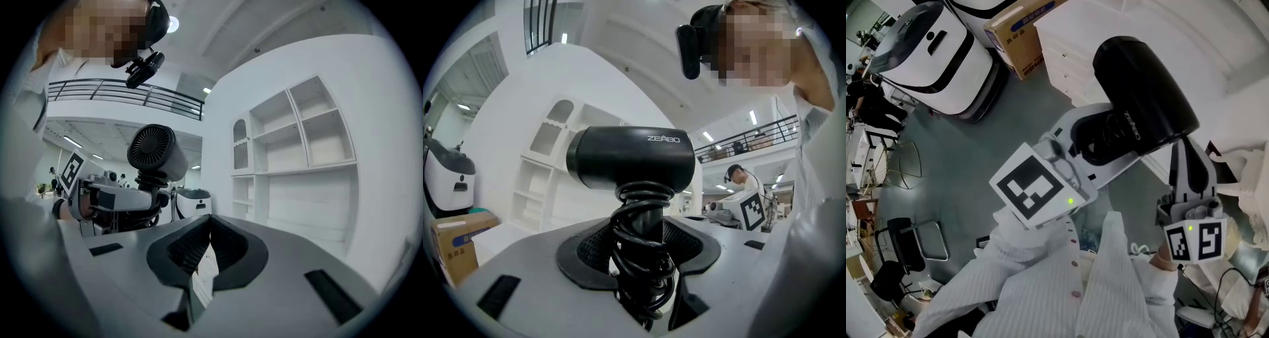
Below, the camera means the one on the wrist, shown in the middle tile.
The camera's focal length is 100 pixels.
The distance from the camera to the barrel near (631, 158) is 9.6 cm.
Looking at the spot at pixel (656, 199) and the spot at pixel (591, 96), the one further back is the spot at pixel (591, 96).
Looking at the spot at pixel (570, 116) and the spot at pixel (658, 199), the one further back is the spot at pixel (570, 116).
